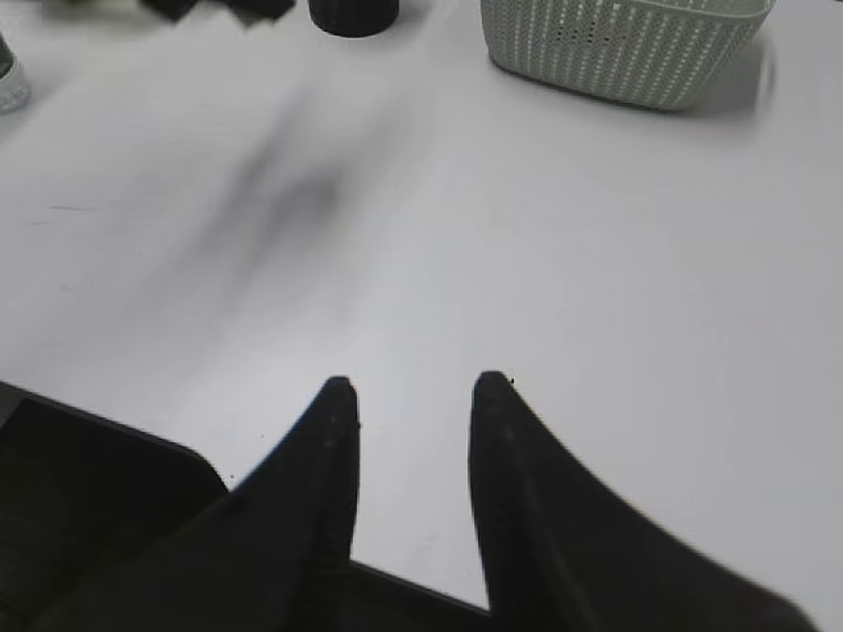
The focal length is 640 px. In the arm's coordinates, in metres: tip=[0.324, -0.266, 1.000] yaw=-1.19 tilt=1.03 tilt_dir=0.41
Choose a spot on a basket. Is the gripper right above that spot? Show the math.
Basket: at (619, 46)
Going straight down, the gripper lands at: (431, 611)
Error right in the image ≈ 0.135 m
Error up in the image ≈ 0.332 m
Image right, in the arm's axes = (cos(yaw), sin(yaw)) = (cos(-1.19), sin(-1.19)) = (0.372, -0.928)
Image up, in the arm's axes = (-sin(yaw), cos(yaw)) = (0.928, 0.372)
Move = error right · image right + error up · image up = 0.135 · (0.372, -0.928) + 0.332 · (0.928, 0.372) = (0.358, -0.002) m
Goal = tip + move = (0.324, -0.266) + (0.358, -0.002) = (0.682, -0.268) m
Length of the move = √(0.358² + (-0.002)²) = 0.358 m
Lined up (within 0.02 m)? 0.358 ≥ 0.02, so no
